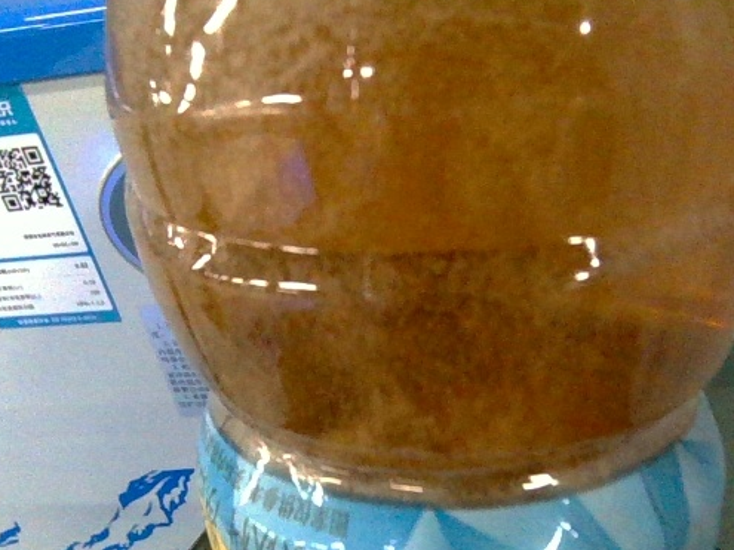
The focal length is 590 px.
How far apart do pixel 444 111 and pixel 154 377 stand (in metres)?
0.235

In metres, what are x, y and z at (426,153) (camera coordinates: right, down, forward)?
(0.010, -0.021, 0.100)

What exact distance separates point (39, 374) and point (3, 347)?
0.021m

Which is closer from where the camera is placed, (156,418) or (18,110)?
(18,110)

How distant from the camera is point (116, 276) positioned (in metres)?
0.258

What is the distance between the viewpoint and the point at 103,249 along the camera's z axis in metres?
0.251

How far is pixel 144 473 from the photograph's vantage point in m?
0.330

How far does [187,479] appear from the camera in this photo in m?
0.331

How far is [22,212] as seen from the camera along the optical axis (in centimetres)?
24.4

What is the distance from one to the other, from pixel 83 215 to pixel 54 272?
3.5cm

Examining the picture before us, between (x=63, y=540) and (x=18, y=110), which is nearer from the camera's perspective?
(x=18, y=110)

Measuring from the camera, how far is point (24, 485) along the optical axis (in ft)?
1.126

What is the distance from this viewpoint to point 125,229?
244 millimetres

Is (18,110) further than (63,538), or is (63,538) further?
(63,538)

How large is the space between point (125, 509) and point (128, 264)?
179 millimetres

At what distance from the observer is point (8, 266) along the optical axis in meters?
0.260

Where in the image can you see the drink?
(454, 227)

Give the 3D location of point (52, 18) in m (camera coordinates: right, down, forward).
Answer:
(-0.107, -0.087, 0.205)
